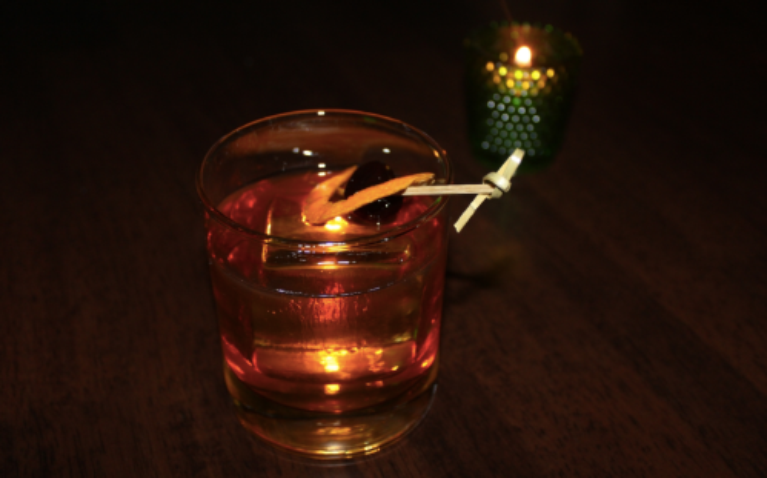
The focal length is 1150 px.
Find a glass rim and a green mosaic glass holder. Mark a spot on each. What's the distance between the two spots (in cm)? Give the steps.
Glass rim: pixel (349, 242), depth: about 34.8 cm
Green mosaic glass holder: pixel (520, 91), depth: about 56.0 cm
Gap in the image plane: about 10.5 cm
Depth gap = 56.0 - 34.8 = 21.2 cm
Distance = sqrt(gap in the image plane^2 + depth gap^2) = sqrt(10.5^2 + 21.2^2) = 23.7 cm
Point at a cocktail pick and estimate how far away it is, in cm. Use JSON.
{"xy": [405, 188], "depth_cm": 37.4}
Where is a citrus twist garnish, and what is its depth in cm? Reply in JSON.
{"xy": [357, 200], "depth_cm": 37.4}
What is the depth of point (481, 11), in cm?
76.9
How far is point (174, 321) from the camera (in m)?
0.457
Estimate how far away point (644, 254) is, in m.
0.498
